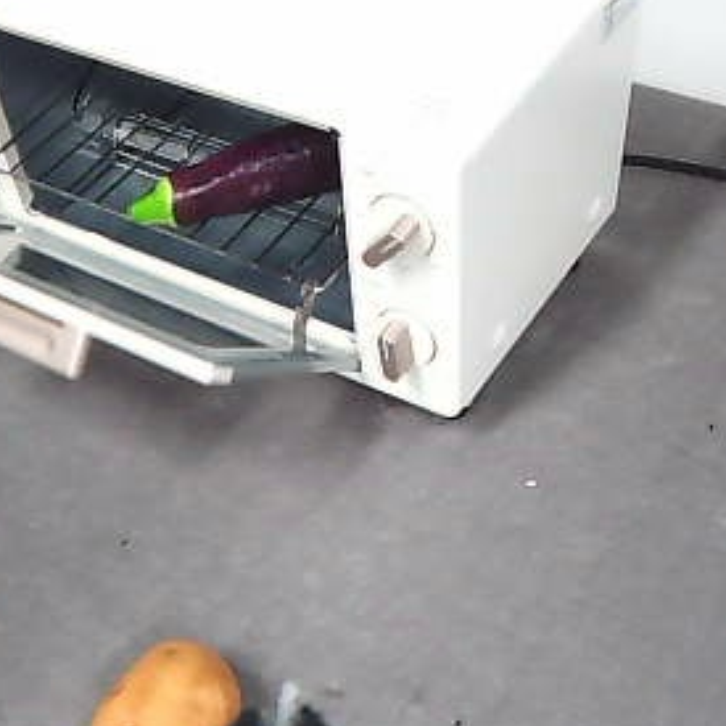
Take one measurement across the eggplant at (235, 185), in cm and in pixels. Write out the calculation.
Physical span ~ 3.6 cm
Edges: (226, 149), (242, 213)
Span in pixels = sqrt((242 - 226)**2 + (213 - 149)**2) = 66 px
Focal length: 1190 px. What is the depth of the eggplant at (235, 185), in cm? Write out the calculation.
Distance from the camera = focal length * physical span / span in pixels = 1190 * 3.6 / 66 = 64.9 cm
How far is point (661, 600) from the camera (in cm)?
61.2
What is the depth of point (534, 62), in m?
0.57
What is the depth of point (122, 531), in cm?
67.5
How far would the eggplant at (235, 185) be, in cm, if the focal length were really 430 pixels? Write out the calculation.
Distance from the camera = focal length * physical span / span in pixels = 430 * 3.6 / 66 = 23.5 cm
